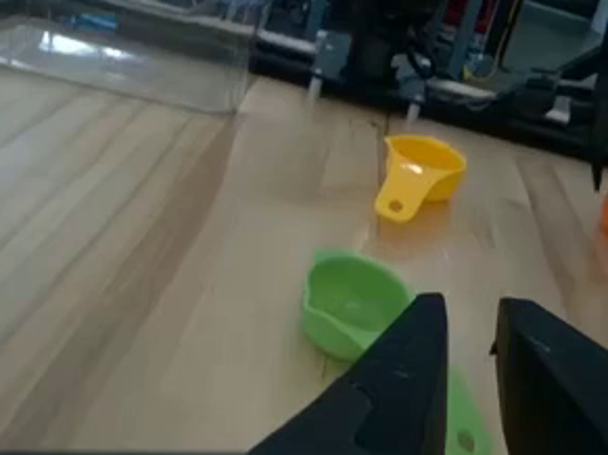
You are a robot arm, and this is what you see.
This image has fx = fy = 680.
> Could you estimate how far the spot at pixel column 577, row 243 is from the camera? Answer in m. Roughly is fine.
Roughly 0.54m.
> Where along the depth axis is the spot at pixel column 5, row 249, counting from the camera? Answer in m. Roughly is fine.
Roughly 0.39m.
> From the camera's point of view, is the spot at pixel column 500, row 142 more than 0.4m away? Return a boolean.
True
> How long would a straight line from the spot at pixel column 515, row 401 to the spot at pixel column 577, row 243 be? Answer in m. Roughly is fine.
Roughly 0.49m.
